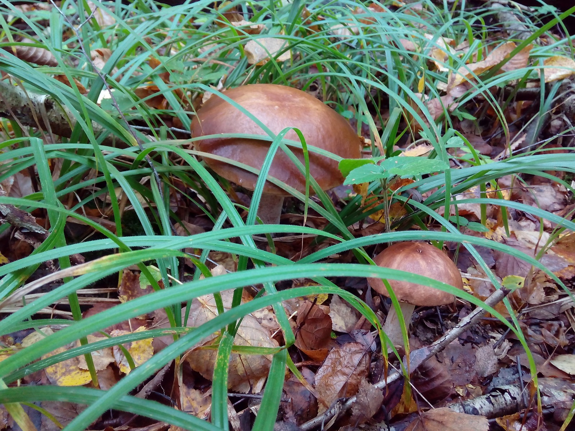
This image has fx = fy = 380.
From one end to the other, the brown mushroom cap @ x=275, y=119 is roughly 0.12 meters.
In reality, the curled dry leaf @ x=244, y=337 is 0.05 meters wide.
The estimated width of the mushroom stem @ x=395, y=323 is 0.02 meters.
